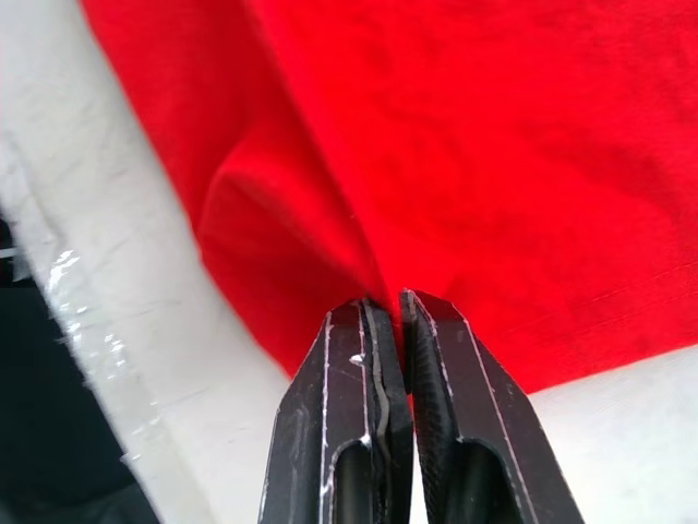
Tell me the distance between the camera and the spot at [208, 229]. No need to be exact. About 13 cm
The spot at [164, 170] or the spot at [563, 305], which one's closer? The spot at [563, 305]
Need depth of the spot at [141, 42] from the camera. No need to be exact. About 14 cm
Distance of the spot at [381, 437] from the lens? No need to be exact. About 6 cm
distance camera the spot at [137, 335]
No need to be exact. About 16 cm
